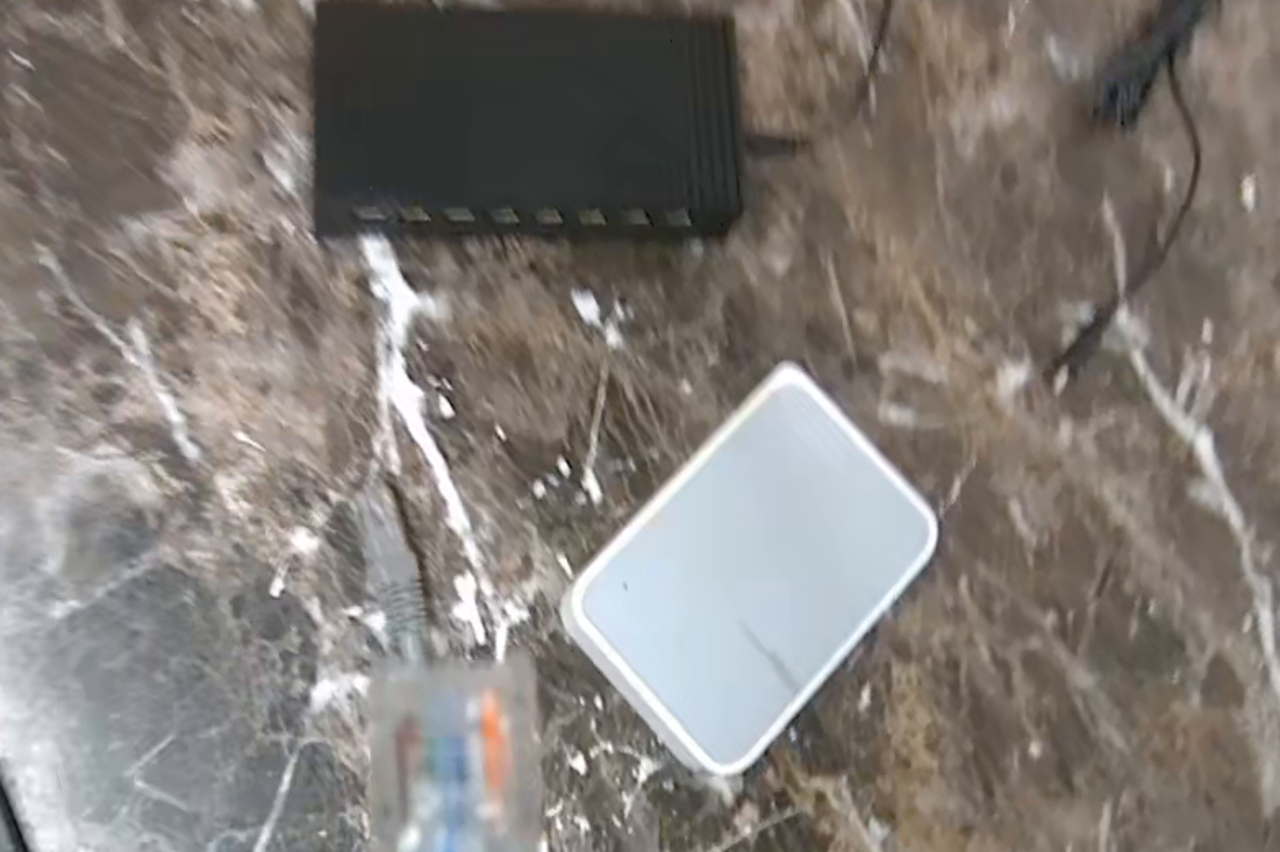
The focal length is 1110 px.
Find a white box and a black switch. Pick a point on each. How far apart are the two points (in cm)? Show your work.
White box: pixel (761, 569), depth ≈ 32.9 cm
Black switch: pixel (530, 115), depth ≈ 35.1 cm
Difference in the image plane ≈ 14.9 cm
Depth difference = 35.1 − 32.9 = 2.2 cm
Distance = √(difference in the image plane² + depth difference²) = √(14.9² + 2.2²) = 15.1 cm
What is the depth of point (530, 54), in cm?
35.5
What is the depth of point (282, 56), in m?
0.374
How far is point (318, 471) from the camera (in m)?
0.344
